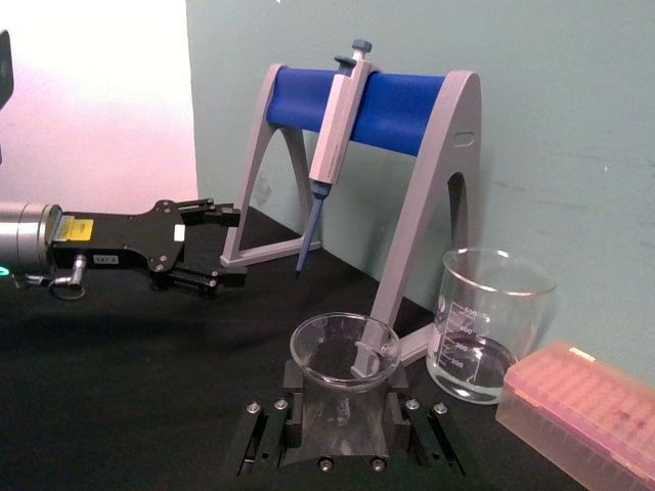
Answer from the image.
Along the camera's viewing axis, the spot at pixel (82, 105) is 35 inches out.
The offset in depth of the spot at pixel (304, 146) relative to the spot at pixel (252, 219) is -8 inches.
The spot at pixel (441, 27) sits 17 inches from the camera.
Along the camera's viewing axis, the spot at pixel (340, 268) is 24 inches out.
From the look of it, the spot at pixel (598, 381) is 13 inches from the camera.
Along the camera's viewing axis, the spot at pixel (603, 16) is 12 inches out.
